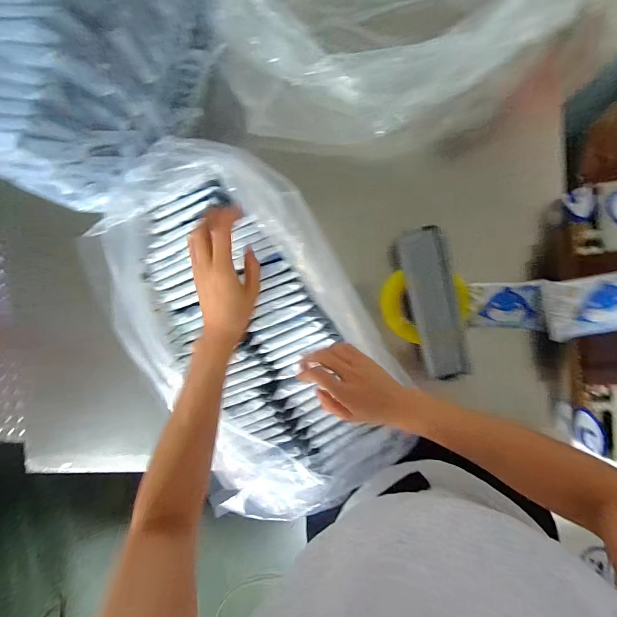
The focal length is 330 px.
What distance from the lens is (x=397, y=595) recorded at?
19.7 centimetres

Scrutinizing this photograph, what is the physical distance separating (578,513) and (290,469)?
364mm

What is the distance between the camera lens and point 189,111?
613 millimetres

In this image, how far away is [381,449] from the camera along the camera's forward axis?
0.512m

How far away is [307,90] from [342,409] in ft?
1.721

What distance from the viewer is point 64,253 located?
113.8 cm

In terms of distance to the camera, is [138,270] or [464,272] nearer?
[138,270]

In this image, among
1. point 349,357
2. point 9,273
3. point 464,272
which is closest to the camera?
point 349,357

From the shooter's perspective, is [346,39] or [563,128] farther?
[346,39]

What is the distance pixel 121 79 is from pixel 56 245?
898mm

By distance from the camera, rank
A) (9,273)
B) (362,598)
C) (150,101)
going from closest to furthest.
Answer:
(362,598), (150,101), (9,273)

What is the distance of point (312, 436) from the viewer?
0.560 metres

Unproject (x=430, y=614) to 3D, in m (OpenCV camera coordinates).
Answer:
(0.068, 0.171, 0.184)

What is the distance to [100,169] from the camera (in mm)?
497

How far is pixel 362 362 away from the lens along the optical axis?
1.336ft

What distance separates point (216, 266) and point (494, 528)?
31.4 centimetres

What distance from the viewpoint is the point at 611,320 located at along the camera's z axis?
474mm

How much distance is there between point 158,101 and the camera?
1.741ft

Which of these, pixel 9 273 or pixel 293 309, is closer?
pixel 293 309

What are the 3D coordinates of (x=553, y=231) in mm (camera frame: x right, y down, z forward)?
(440, -138, 591)

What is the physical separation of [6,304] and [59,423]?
50.9 cm

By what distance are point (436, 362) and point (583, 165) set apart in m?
1.258

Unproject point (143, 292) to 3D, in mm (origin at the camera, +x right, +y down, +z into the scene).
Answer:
(-288, -27, 574)
